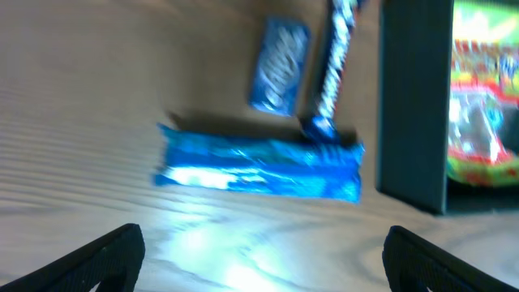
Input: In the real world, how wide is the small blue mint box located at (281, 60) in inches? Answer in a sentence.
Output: The true width of the small blue mint box located at (281, 60) is 1.5 inches.
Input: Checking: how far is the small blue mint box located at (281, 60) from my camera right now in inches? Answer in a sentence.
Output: The z-distance from the camera to the small blue mint box located at (281, 60) is 8.6 inches.
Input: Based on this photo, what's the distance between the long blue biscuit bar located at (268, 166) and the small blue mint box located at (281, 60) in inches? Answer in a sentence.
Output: Going straight from the long blue biscuit bar located at (268, 166) to the small blue mint box located at (281, 60) covers 3.5 inches.
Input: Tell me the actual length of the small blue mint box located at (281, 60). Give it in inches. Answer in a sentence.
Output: At its longest, the small blue mint box located at (281, 60) measures roughly 3.1 inches.
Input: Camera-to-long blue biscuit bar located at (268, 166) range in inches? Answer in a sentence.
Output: Along the camera's viewing axis, the long blue biscuit bar located at (268, 166) is 8.1 inches out.
